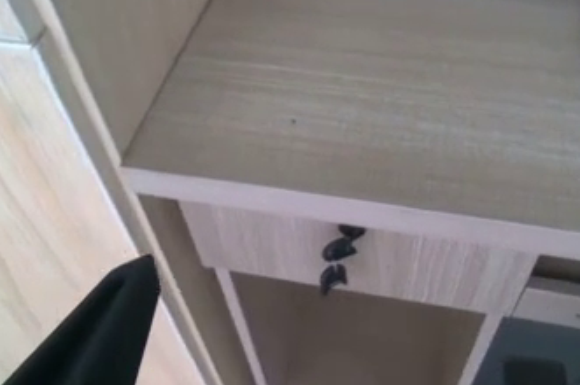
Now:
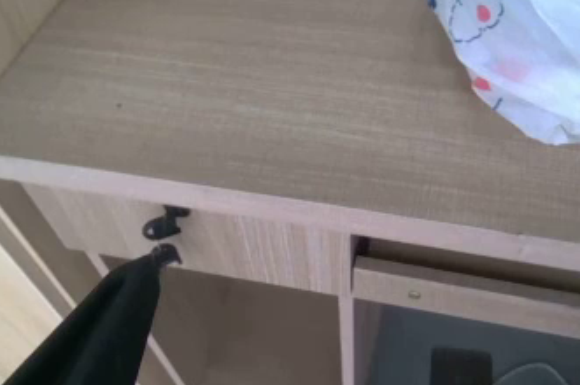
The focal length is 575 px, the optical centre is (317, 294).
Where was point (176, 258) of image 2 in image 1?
[342, 279]
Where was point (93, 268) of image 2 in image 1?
[218, 285]
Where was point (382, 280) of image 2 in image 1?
[550, 300]
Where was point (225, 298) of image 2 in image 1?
[301, 309]
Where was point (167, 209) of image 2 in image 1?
[342, 228]
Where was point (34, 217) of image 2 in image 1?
[175, 236]
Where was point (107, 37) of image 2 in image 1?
[261, 49]
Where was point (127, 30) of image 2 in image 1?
[280, 42]
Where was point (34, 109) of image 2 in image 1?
[203, 125]
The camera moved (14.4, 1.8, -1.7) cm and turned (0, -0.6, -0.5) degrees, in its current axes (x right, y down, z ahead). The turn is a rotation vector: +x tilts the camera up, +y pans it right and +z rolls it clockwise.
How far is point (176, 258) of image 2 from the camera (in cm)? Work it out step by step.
Match in image 1: (342, 279)
Lens distortion: small
With the camera's turn undone = (342, 279) rotated by (0, 0.6, 0.5) degrees = (348, 279)
Parallax in x = 348 - 176 = 172 px
Pixels from centre = 348 - 317 = 31 px
Depth = (focal length * move right - pixels from centre * move ahead) / parallax = (575 * 14.4 - 31 * (-1.7)) / 172 = (8280 - (-52.7)) / 172 = 8332.7 / 172 = 48.4 cm
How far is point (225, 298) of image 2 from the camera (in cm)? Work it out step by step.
Match in image 1: (301, 309)
Lens distortion: small
With the camera's turn undone = (301, 309) rotated by (0, 0.6, 0.5) degrees = (307, 309)
Parallax in x = 307 - 225 = 82 px
Pixels from centre = 307 - 317 = -10 px
Depth = (focal length * move right - pixels from centre * move ahead) / parallax = (575 * 14.4 - (-10) * (-1.7)) / 82 = (8280 - 17) / 82 = 8263 / 82 = 100.8 cm
